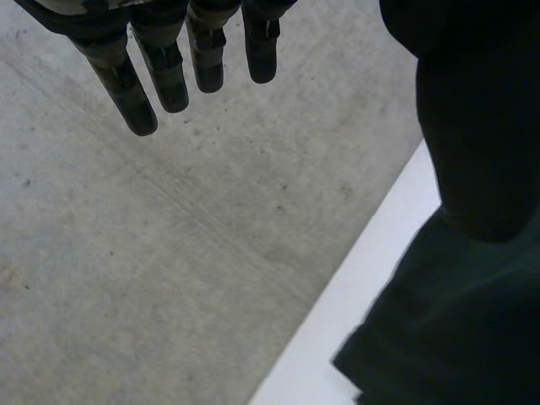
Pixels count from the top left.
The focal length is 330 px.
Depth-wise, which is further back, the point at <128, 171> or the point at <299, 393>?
point at <128, 171>

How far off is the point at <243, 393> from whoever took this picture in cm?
52.1

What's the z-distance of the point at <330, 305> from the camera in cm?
51.3

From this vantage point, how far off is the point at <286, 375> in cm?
47.2

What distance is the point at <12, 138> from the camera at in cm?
52.2

